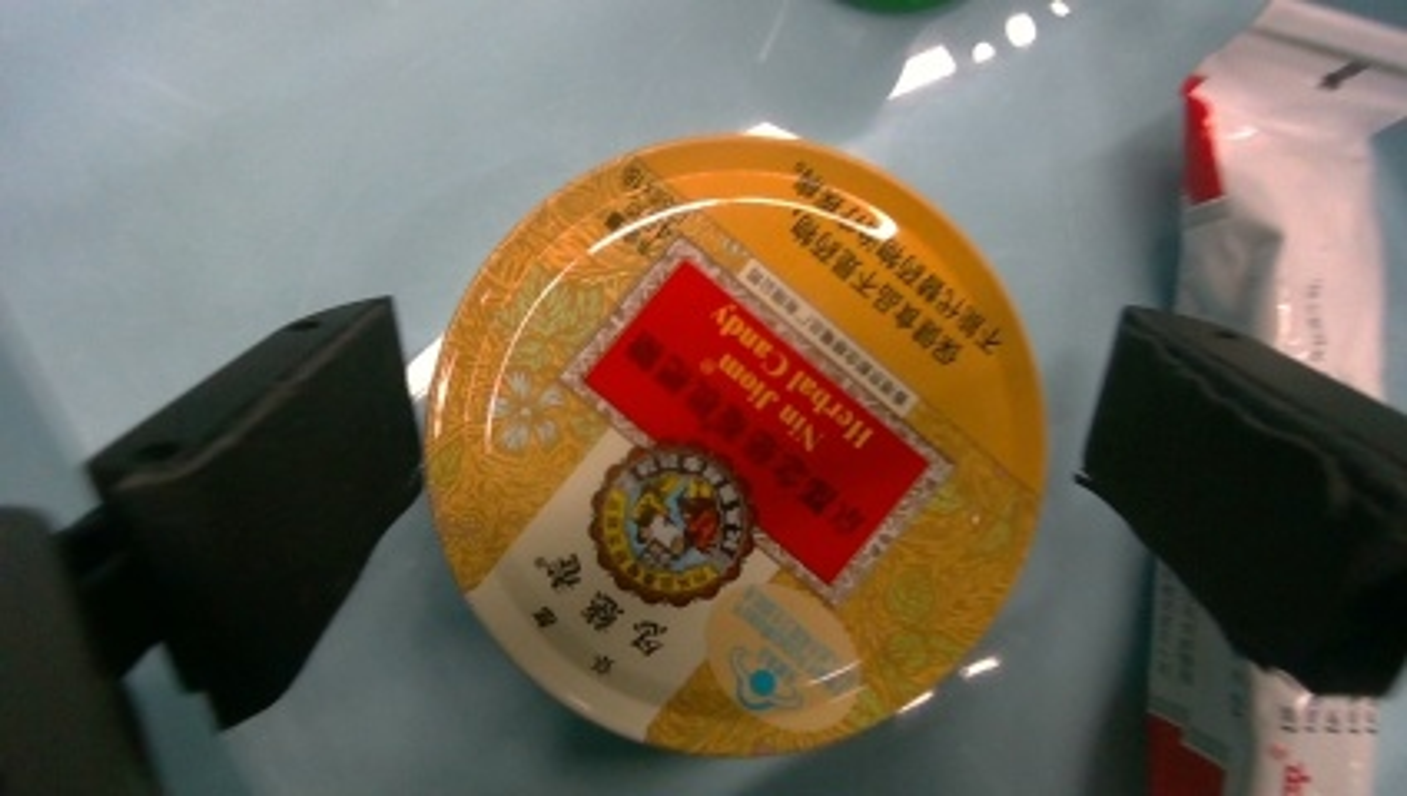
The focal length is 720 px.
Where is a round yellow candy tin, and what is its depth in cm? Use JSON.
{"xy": [735, 429], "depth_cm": 7.7}
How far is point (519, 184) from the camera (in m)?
0.101
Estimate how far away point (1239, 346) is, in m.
0.071
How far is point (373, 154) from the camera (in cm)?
9.9
